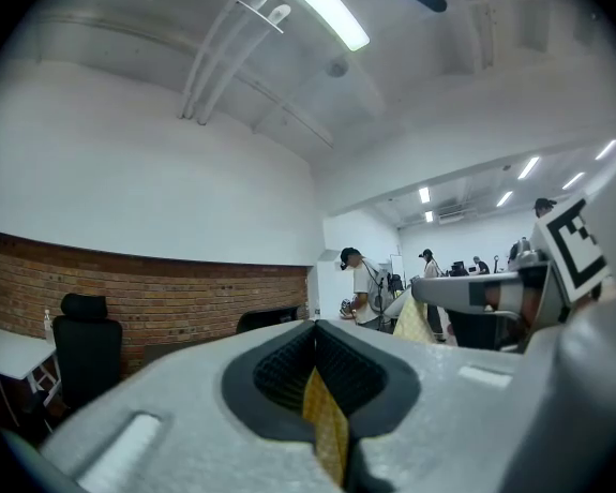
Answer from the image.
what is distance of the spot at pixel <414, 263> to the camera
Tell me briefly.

About 5.37 meters.

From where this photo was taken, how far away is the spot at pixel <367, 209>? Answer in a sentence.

Its depth is about 3.96 meters.

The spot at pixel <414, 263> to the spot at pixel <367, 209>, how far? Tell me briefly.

About 3.23 meters.

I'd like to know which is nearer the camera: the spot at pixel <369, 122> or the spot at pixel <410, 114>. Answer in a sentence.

It's the spot at pixel <410, 114>.

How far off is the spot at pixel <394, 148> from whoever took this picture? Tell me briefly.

Around 1.57 meters.

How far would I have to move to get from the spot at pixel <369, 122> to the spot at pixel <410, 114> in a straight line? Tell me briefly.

~0.56 meters

